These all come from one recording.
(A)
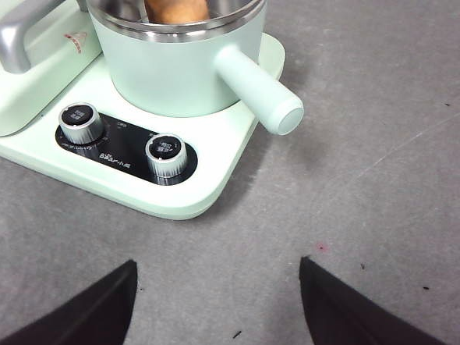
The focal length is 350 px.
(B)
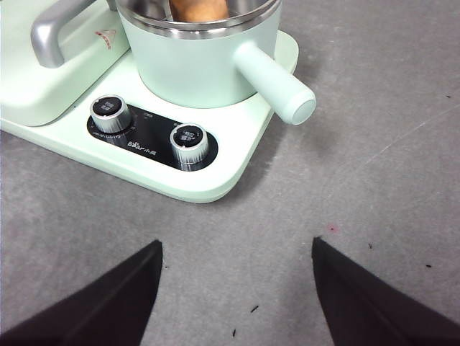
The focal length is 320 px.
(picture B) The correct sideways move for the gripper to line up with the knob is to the left.
